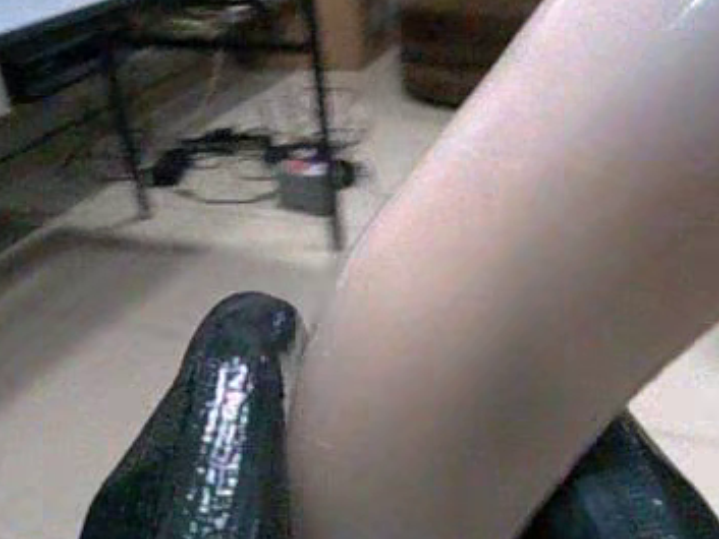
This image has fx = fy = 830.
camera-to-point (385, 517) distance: 6.4 centimeters
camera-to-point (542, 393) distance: 5.9 centimeters
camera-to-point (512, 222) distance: 5.8 centimeters
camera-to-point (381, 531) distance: 6.4 centimeters
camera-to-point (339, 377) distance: 6.5 centimeters
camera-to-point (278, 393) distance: 6.8 centimeters
